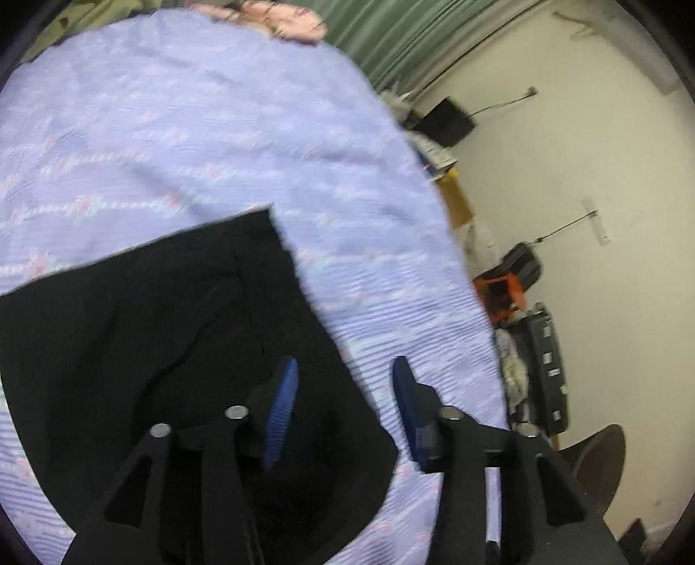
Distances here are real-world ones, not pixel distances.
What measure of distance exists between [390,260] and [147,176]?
279 mm

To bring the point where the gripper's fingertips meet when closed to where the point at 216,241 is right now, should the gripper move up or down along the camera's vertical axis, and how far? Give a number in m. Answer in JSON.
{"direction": "up", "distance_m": 0.077}

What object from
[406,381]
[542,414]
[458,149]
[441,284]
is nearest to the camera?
[406,381]

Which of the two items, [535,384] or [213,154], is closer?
[213,154]

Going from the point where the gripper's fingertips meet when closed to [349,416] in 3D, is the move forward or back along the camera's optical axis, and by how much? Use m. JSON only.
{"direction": "forward", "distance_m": 0.075}

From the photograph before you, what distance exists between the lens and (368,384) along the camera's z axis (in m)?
0.234

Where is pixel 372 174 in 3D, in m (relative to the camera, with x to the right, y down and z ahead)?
(0.043, -0.182, 0.373)

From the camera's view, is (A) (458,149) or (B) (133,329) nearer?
(B) (133,329)

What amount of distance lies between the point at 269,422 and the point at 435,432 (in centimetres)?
5.0

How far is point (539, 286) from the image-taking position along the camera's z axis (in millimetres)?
1425

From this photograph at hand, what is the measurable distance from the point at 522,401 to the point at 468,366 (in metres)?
1.125

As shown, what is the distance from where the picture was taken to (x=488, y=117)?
4.968 feet

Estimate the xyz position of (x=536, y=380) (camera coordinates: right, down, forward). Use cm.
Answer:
(95.1, 42.3, 101.9)

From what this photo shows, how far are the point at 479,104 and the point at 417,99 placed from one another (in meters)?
0.566

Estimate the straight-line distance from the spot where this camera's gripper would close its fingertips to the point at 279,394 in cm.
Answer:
4.9

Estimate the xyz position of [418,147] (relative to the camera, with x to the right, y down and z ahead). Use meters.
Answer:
(0.489, -0.971, 1.520)

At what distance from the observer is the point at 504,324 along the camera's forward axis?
129.6 cm

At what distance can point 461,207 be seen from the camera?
1853 mm

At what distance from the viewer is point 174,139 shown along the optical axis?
193 mm

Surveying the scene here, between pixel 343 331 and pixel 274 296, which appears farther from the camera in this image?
pixel 343 331

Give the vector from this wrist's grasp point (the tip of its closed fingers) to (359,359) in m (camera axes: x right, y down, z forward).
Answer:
(0.014, 0.024, 0.108)

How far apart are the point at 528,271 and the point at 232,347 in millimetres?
1724

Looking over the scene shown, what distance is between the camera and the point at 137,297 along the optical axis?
0.457 ft

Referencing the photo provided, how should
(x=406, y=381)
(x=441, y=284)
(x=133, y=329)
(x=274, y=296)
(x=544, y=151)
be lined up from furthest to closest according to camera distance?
(x=544, y=151)
(x=441, y=284)
(x=274, y=296)
(x=133, y=329)
(x=406, y=381)

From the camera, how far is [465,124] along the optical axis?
5.213ft

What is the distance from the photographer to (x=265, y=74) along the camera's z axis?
0.338m

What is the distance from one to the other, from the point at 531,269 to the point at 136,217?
180.0 cm
